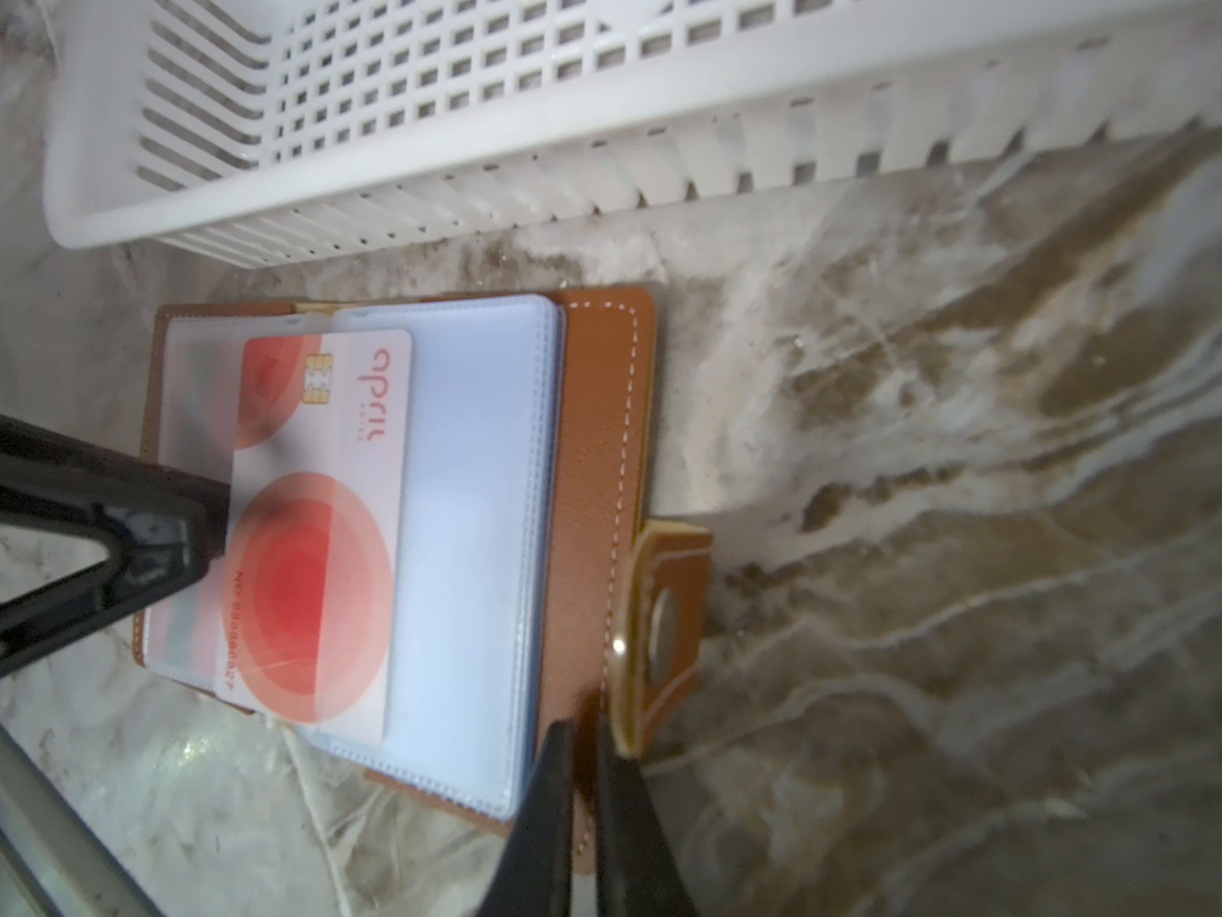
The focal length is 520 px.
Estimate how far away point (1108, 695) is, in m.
0.07
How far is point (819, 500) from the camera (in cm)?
8.8
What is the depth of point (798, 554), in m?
0.09
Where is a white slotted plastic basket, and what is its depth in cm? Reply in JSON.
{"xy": [262, 131], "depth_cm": 15.4}
